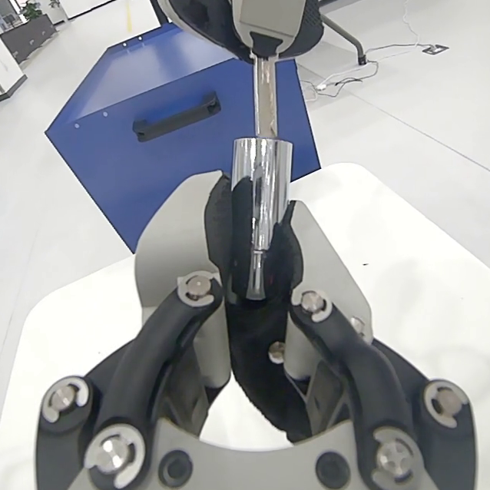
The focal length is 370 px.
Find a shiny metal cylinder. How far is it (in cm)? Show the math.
Position in the image: (260, 160)
Edge pixels: (254, 299), (263, 138)
Span in the image = √((263 - 254)² + (299 - 138)²) = 161 px
True span ≈ 5.0 cm
Distance from the camera = focal length · true span / span in the image = 370 · 5.0 / 161 = 11.5 cm
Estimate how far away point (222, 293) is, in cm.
8.6
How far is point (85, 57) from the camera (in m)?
5.27
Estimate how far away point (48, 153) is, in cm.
298.4
